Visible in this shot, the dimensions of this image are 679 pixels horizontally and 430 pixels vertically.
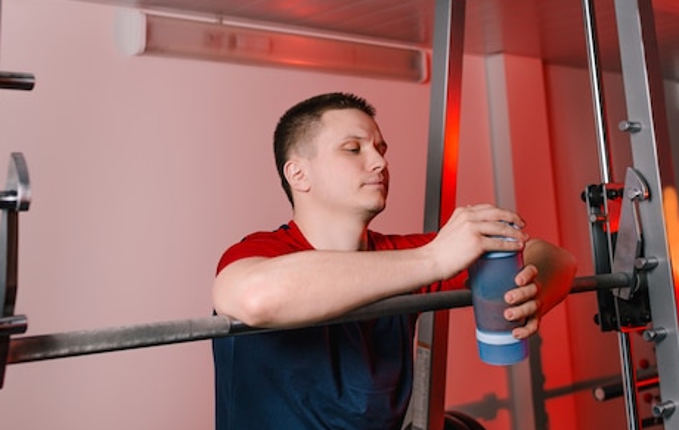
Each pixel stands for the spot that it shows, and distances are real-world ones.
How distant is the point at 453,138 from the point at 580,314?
169 centimetres

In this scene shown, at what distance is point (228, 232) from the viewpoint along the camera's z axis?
217cm

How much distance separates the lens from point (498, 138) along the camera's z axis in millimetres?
2898

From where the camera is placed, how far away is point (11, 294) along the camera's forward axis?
2.64 ft

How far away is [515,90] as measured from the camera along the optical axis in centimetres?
290

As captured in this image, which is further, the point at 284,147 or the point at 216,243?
the point at 216,243

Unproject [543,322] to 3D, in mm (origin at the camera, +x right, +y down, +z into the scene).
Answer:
(790, 417, 2890)

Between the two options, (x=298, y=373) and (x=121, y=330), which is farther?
(x=298, y=373)

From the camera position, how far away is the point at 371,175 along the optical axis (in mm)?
1451

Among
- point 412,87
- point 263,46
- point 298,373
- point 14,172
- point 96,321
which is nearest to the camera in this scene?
point 14,172

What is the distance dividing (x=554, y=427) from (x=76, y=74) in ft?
6.97

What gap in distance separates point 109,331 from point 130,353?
1.18 m

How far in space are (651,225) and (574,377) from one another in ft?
5.77

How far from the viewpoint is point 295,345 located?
135 centimetres

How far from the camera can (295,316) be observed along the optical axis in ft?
3.30

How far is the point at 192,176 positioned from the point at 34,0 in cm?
60

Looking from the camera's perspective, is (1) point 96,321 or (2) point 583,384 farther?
(2) point 583,384

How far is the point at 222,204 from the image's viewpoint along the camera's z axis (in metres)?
2.16

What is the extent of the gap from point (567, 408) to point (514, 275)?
2.07 meters

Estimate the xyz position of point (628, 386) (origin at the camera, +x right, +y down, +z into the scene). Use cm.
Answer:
(55, 32, 142)

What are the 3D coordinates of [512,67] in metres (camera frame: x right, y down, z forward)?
(0.67, -0.57, 2.91)

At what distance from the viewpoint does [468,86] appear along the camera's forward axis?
114 inches

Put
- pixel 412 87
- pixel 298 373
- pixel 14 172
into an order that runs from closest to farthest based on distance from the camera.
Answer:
1. pixel 14 172
2. pixel 298 373
3. pixel 412 87
